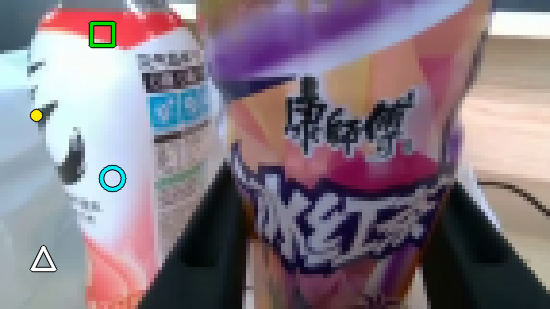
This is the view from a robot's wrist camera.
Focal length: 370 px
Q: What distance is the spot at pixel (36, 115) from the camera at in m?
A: 0.147
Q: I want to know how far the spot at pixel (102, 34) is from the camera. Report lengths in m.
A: 0.135
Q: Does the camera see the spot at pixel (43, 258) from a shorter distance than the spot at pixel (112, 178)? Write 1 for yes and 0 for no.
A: 0
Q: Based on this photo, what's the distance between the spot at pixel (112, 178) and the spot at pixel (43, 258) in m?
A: 0.101
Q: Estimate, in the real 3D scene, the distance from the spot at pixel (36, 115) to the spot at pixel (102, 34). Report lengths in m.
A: 0.042
